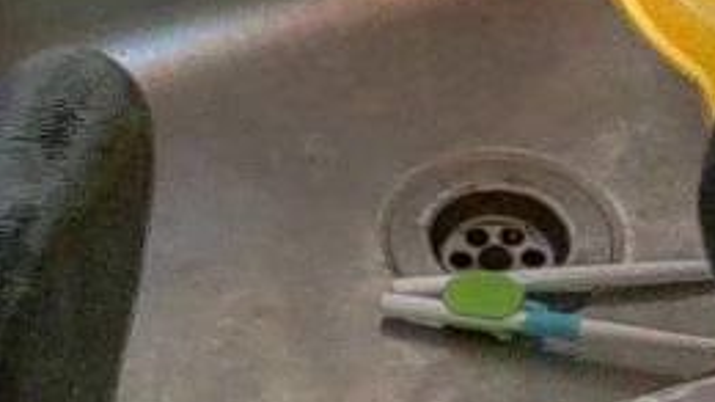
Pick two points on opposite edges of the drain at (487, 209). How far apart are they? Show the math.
Physical size ≈ 8.5 cm
Edge pixels: (383, 216), (605, 202)
Size in pixels = sqrt((605 - 383)^2 + (216 - 202)^2) = 222 px
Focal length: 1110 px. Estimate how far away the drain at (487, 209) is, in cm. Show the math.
Distance = focal length * physical size / size in pixels = 1110 * 8.5 / 222 = 42.5 cm
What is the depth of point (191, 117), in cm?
45.9
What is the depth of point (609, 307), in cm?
38.2
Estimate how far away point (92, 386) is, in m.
0.08
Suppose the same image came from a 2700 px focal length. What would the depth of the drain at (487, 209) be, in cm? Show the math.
Distance = focal length * physical size / size in pixels = 2700 * 8.5 / 222 = 103.4 cm
